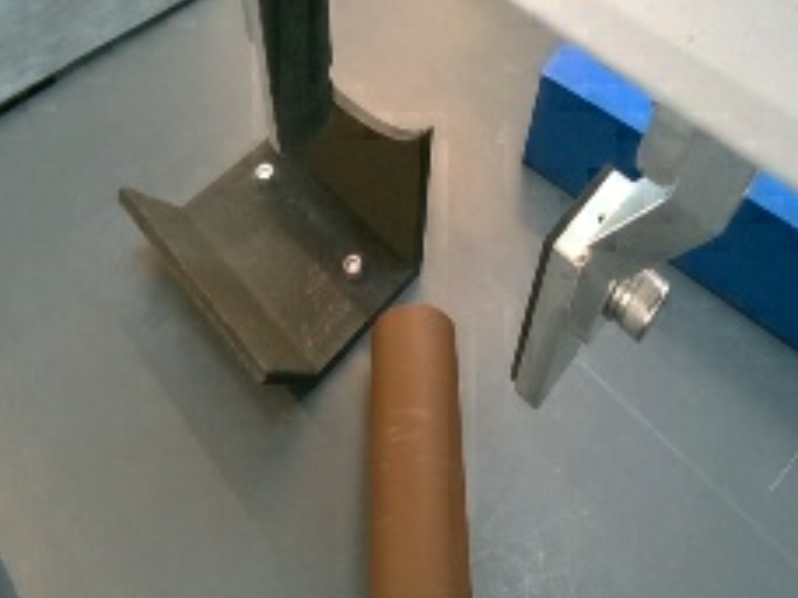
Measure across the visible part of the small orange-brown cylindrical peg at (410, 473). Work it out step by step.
True size ≈ 3.6 cm
Edges: (372, 473), (463, 473)
Apparent size = 463 − 372 = 91 px
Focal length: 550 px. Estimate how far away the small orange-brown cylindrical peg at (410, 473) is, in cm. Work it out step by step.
Distance = focal length × true size ÷ apparent size = 550 × 3.6 ÷ 91 = 21.8 cm
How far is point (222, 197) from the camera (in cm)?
31.8
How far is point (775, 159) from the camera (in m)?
0.058
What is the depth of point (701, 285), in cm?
30.1
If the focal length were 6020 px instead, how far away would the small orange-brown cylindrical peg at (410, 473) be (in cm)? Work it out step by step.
Distance = focal length × true size ÷ apparent size = 6020 × 3.6 ÷ 91 = 238.2 cm
